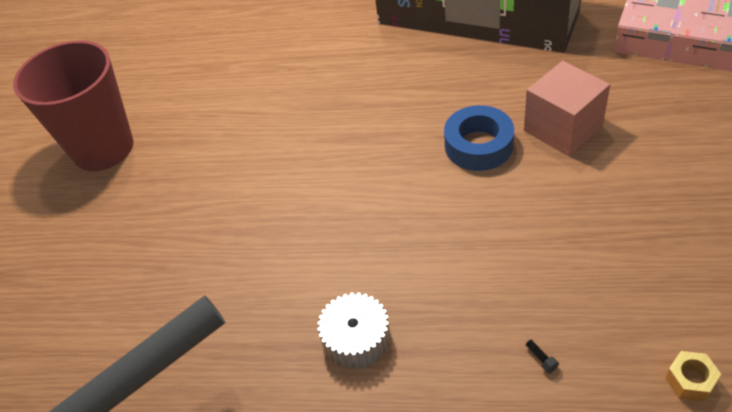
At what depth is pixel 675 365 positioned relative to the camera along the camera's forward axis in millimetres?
464

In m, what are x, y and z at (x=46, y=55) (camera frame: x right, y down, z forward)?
(-0.263, -0.124, 0.622)

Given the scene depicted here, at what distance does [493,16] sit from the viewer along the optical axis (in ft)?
2.228

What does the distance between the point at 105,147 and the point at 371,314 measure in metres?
0.282

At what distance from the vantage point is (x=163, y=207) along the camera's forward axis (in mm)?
614

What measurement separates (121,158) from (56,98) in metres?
0.073

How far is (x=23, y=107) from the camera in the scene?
0.716 m

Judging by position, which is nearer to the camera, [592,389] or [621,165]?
[592,389]

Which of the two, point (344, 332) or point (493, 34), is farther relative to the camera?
point (493, 34)

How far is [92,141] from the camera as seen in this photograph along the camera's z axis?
2.028ft

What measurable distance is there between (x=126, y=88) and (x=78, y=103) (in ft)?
0.454

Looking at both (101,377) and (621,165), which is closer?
(101,377)

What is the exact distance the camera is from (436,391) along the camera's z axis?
48.5 centimetres

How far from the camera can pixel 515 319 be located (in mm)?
513

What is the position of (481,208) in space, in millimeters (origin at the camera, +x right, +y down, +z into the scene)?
(88, 2, 577)

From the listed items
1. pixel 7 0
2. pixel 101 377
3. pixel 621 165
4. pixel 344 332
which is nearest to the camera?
pixel 101 377

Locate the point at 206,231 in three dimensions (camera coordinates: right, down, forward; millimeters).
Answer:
(-125, 20, 593)

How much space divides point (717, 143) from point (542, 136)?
0.442 ft

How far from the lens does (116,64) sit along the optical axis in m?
0.743

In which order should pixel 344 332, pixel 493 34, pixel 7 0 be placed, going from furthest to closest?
1. pixel 7 0
2. pixel 493 34
3. pixel 344 332

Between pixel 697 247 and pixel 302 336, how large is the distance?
0.284 meters

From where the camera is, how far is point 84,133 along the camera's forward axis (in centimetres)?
60.9

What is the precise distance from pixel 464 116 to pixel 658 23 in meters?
0.193
